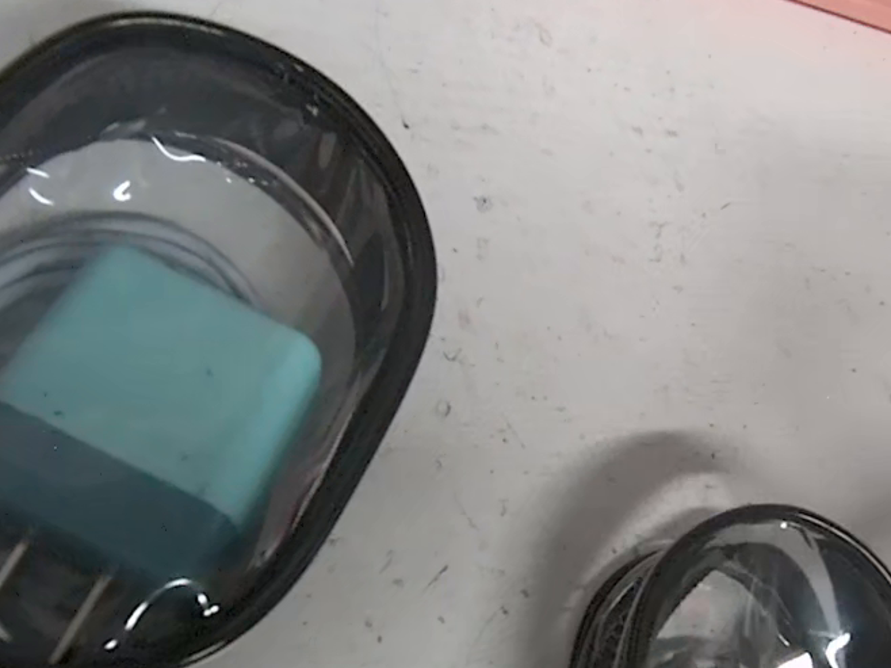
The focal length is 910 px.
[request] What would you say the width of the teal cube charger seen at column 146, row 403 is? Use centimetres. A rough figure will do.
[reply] 4 cm
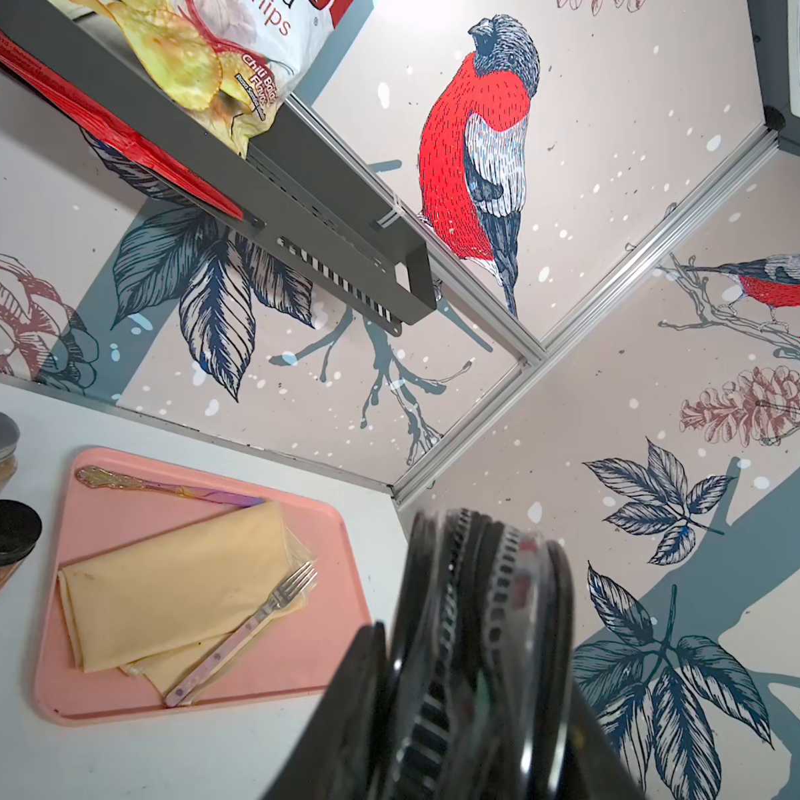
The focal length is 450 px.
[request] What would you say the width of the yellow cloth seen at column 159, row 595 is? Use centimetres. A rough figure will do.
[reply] 12 cm
